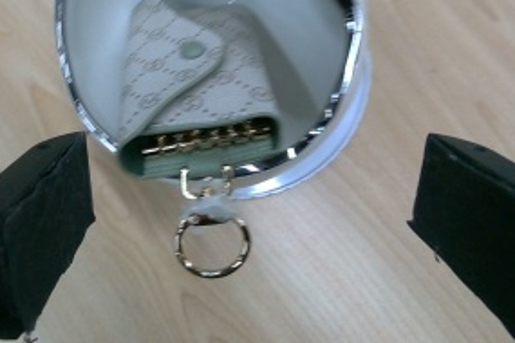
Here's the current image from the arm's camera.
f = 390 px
The real-world width of the grey patterned key pouch is close to 6.0 cm.
From where the picture was taken, the grey patterned key pouch is about 14.9 cm away.
